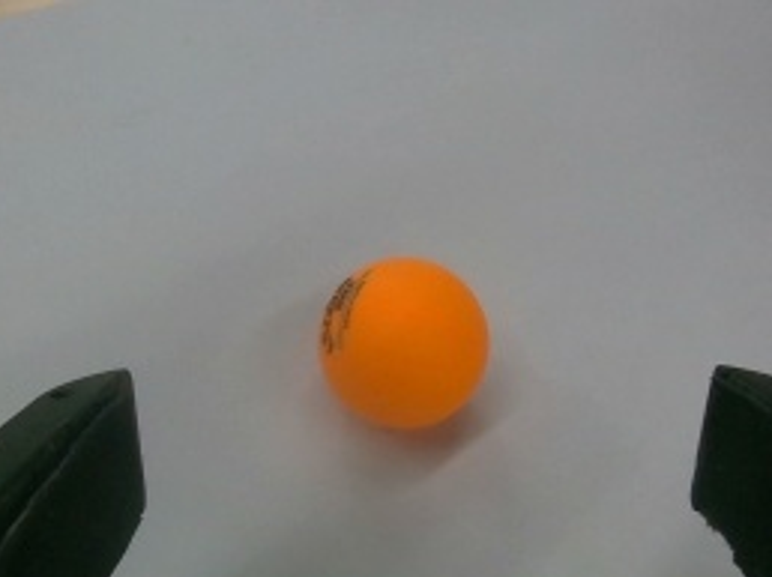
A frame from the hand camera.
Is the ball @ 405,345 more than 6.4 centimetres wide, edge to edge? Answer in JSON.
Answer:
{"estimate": false}
